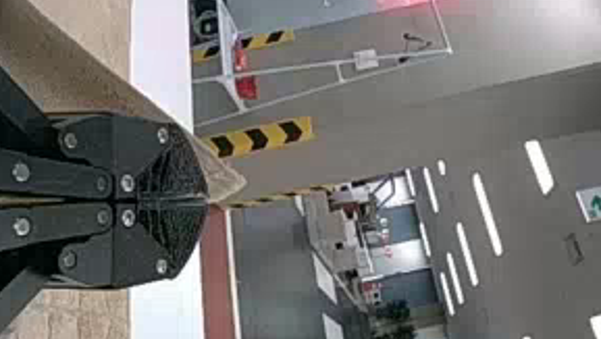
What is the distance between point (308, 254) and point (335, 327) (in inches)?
78.86

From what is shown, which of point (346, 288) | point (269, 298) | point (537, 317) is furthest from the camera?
point (346, 288)

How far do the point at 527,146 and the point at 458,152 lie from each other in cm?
181.8

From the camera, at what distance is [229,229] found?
130.59 inches

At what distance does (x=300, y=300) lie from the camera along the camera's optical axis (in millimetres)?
5255

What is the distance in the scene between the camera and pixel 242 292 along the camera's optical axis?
328.2 cm

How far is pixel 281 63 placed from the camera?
8.751 feet

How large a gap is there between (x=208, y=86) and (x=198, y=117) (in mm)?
199

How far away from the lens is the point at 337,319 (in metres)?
8.364

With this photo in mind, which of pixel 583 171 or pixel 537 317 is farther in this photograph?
pixel 537 317

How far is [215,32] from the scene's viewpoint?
2880 millimetres

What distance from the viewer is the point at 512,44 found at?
2.359 metres

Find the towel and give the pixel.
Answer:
(67, 44)

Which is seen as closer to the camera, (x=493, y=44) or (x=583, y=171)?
(x=493, y=44)

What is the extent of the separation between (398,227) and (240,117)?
11965mm

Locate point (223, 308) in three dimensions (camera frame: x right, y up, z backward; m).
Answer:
(-0.471, -0.870, -2.841)

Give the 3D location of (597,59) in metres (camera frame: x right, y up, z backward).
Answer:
(1.558, 0.584, -2.217)

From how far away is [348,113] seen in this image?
243.0cm
